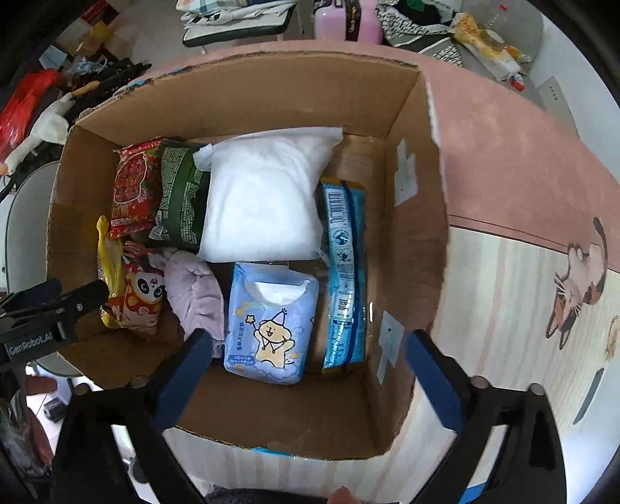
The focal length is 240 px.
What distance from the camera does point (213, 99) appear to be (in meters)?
0.152

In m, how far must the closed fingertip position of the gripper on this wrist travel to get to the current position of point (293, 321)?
0.055

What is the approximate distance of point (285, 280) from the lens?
0.182 m

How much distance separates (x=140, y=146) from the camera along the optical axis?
19.5cm

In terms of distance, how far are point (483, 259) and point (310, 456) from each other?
0.243 metres

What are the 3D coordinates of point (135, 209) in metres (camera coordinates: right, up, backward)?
(-0.175, 0.053, -0.191)

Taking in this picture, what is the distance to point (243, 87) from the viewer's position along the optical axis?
0.461 ft

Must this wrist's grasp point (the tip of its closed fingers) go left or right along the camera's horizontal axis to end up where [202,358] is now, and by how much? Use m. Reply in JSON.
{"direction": "left", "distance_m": 0.049}

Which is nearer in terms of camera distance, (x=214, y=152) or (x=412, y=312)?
(x=412, y=312)

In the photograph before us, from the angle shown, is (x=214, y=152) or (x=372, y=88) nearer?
(x=372, y=88)

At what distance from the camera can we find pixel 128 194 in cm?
18.8

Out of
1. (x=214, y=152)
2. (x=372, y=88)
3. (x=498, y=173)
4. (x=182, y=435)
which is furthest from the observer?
(x=182, y=435)

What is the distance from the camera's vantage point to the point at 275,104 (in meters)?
0.164

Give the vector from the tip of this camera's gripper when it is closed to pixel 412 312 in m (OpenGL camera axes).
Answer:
(0.063, 0.006, -0.005)

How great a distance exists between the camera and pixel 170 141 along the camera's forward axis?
0.643ft

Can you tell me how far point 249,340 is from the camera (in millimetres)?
185

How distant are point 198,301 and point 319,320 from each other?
0.357 feet

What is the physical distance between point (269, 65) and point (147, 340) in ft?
0.991

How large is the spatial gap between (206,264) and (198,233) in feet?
0.091

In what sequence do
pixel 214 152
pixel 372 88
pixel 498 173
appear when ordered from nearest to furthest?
pixel 372 88
pixel 214 152
pixel 498 173

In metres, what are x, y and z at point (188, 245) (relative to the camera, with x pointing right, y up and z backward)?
(-0.105, 0.015, -0.190)

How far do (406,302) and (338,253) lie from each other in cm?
6.8

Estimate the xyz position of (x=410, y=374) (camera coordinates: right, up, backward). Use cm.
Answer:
(6.0, -6.6, -11.9)

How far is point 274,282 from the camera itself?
182mm

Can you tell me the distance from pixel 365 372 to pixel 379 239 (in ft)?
0.413

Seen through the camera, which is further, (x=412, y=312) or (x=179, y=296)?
(x=179, y=296)

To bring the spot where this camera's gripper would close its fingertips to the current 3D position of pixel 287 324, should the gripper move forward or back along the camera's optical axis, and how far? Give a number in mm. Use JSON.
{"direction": "forward", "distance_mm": 54}
